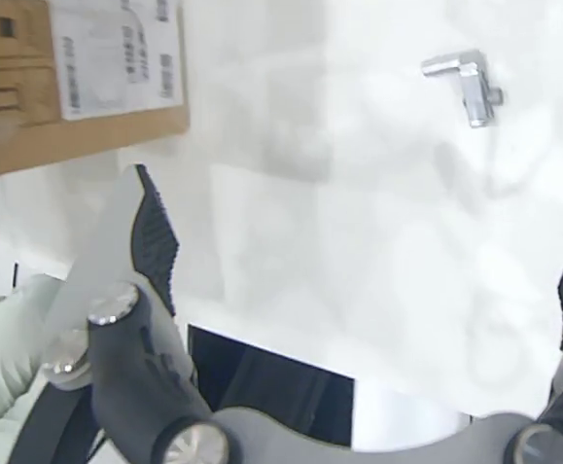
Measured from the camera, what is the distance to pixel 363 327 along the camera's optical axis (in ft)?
1.18

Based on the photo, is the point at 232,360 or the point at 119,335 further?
the point at 232,360

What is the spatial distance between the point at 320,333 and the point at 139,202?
0.29 metres

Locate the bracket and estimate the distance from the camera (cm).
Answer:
(466, 81), 23.1 cm

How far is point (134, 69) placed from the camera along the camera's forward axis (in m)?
0.34

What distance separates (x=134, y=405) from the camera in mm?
78

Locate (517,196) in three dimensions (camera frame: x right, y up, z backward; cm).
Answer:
(13.8, 1.8, -25.7)

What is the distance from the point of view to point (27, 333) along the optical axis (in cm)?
95.1

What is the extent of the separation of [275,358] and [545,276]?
0.60 meters

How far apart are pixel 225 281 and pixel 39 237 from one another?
259mm

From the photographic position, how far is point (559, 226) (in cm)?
24.9

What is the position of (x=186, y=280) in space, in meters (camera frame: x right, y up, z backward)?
(-0.084, -0.040, -0.457)

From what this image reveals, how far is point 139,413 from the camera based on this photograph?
7.7 centimetres

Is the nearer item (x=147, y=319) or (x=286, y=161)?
(x=147, y=319)

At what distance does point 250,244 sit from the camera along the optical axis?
0.40m

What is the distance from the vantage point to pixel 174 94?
368 millimetres

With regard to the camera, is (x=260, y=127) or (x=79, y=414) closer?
(x=79, y=414)

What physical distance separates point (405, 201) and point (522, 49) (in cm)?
12.3
